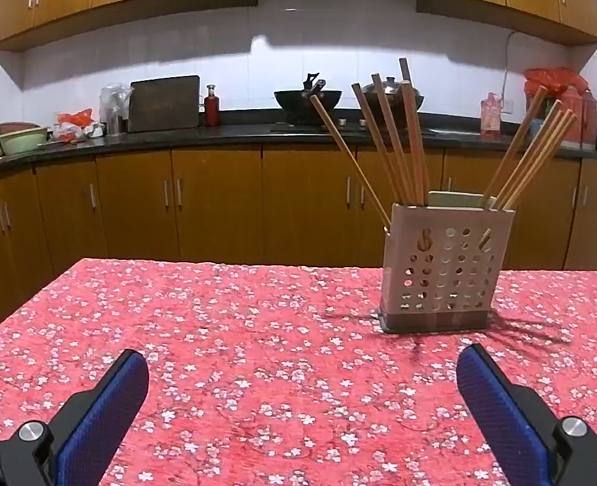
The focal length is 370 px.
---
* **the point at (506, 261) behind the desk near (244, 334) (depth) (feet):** 4.0
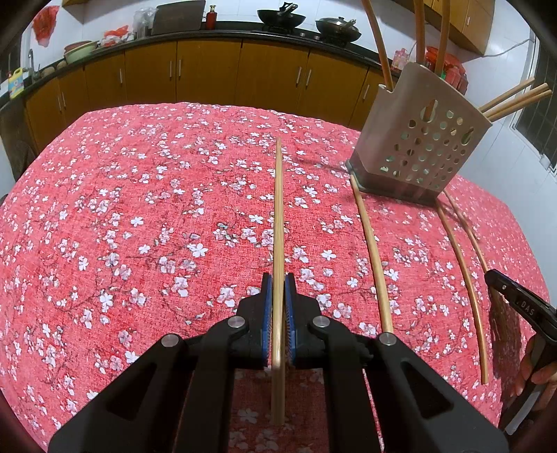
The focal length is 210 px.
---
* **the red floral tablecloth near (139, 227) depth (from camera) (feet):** 0.4
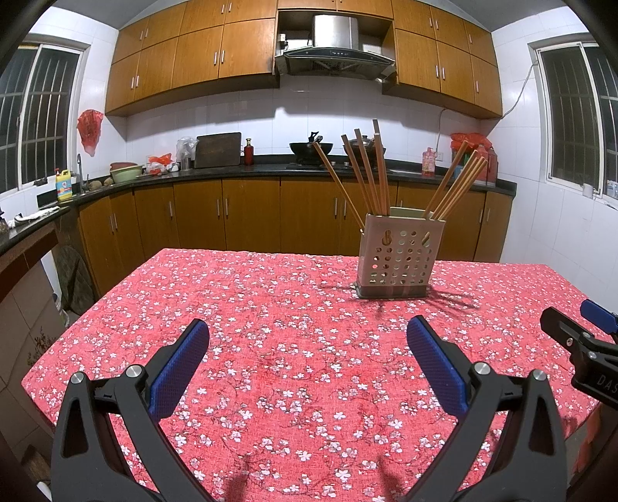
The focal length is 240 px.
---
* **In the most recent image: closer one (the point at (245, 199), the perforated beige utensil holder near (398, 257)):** perforated beige utensil holder near (398, 257)
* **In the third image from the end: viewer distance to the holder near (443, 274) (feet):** 1.2
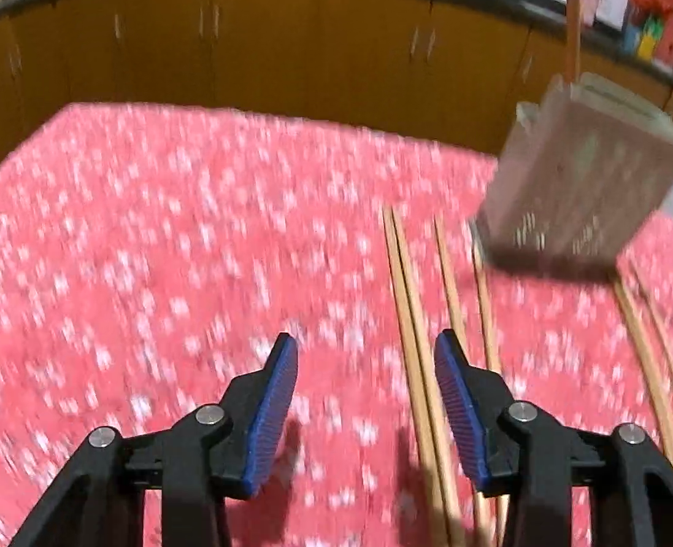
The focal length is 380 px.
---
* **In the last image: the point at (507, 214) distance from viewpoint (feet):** 0.8
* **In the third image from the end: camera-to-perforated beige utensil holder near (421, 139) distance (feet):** 0.5
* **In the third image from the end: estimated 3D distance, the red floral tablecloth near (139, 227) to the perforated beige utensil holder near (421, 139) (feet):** 0.8
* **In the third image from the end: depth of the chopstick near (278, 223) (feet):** 0.5
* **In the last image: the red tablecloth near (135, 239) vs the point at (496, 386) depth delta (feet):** 0.5
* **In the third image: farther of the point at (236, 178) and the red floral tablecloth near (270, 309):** point at (236, 178)
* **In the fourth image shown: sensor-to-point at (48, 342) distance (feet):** 0.6
